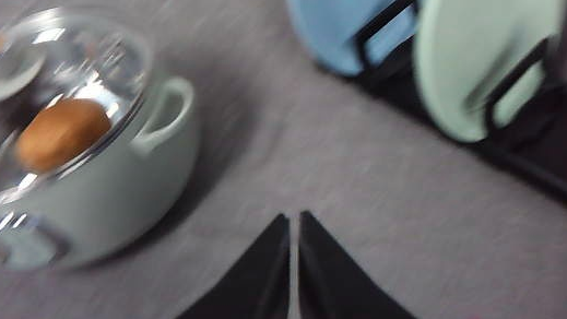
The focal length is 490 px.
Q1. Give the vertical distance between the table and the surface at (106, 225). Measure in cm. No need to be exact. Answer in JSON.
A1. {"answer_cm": 6}

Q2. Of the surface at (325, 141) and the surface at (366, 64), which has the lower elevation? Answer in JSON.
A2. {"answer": "surface at (325, 141)"}

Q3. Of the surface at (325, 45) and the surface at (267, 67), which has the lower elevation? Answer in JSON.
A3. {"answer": "surface at (267, 67)"}

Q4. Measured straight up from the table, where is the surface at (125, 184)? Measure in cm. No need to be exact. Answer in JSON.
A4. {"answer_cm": 9}

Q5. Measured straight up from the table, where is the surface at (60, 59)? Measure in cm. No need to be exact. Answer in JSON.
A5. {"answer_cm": 11}

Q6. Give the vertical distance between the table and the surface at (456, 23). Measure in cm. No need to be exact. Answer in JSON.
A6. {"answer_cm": 13}

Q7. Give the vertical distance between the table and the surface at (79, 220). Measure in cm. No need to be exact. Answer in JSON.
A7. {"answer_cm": 8}

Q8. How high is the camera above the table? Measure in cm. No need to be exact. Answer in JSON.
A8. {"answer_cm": 41}

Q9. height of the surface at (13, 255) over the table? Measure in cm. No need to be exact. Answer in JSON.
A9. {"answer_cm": 7}

